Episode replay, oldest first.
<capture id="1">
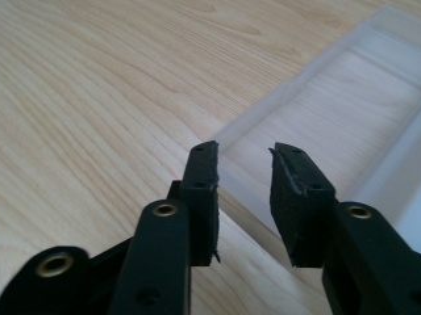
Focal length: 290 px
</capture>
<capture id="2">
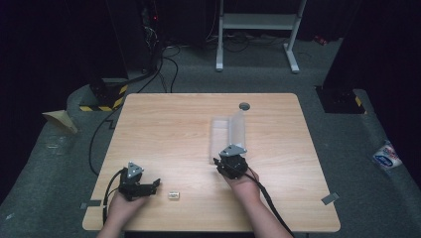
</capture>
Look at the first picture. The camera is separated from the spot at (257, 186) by six inches.
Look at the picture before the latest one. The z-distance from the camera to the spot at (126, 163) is six inches.
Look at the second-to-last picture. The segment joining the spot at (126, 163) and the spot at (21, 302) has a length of five inches.
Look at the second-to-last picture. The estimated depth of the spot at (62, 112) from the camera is seven inches.
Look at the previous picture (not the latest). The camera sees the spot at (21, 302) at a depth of two inches.
